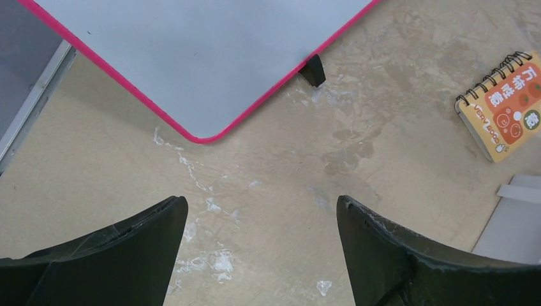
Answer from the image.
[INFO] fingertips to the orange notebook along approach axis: 15.2 cm.
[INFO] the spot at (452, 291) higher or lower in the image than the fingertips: Lower.
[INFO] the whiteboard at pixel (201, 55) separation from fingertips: 12.4 cm.
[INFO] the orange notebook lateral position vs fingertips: Right by 24.7 cm.
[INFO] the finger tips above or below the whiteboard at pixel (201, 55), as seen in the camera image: Below.
